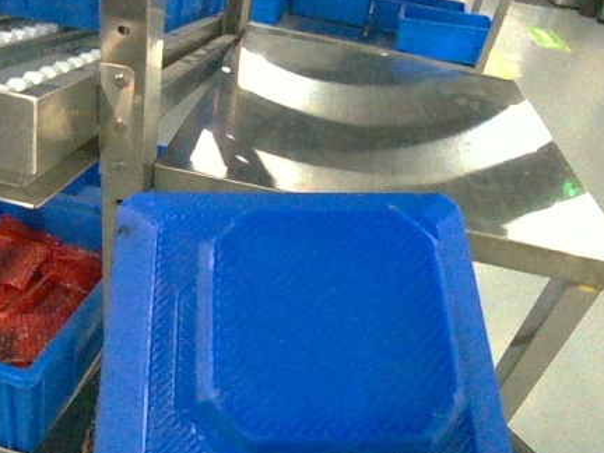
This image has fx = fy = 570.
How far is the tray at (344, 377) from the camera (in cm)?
6.5
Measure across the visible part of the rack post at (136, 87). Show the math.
Physical size ≈ 6.7 cm
Edge pixels: (99, 87), (161, 88)
Size in the image = √((161 − 99)² + (88 − 87)²) = 62 px
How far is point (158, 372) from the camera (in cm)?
6.2
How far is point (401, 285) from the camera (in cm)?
6.5
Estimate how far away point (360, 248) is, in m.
0.066
